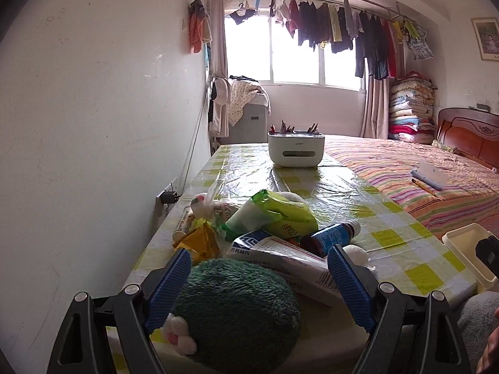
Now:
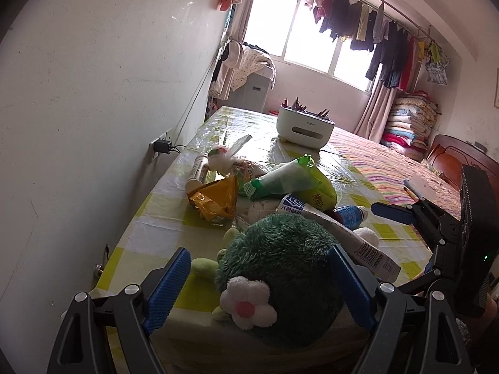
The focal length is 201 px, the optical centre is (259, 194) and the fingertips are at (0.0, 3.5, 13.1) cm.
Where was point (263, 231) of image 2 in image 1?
[188, 277]
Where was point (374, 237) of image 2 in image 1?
[360, 253]
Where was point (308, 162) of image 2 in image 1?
[263, 197]
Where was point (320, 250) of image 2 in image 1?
[236, 291]
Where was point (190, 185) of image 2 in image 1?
[175, 237]
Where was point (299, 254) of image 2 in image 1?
[212, 295]
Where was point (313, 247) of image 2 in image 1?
[229, 289]
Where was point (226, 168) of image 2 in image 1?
[208, 214]
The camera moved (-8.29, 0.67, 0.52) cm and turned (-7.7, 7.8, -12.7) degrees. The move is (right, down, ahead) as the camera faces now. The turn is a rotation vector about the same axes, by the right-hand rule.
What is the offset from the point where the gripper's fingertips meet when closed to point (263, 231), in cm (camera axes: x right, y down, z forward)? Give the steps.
In image 1: (188, 277)
Lens distortion: too large to triangulate
Depth by eye ≈ 12.5 cm
Right of the camera = (x - centre x) × depth / focal length = (263 - 259) × 12.5 / 201 = 0.2 cm
Down from the camera = (y - centre y) × depth / focal length = (231 - 194) × 12.5 / 201 = 2.3 cm
Offset = (right, down, depth) - fingertips = (0.2, 2.3, 12.5) - (0.0, 3.5, 13.1) = (0.2, -1.2, -0.6) cm
Between the fingers? maybe
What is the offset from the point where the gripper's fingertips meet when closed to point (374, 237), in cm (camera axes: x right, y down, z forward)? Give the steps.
In image 1: (360, 253)
Lens distortion: too large to triangulate
Depth by eye ≈ 24.9 cm
Right of the camera ≈ 16.5 cm
Down from the camera ≈ 6.2 cm
Offset = (right, down, depth) - fingertips = (16.5, 6.2, 24.9) - (0.0, 3.5, 13.1) = (16.5, 2.7, 11.8) cm
Between the fingers? no
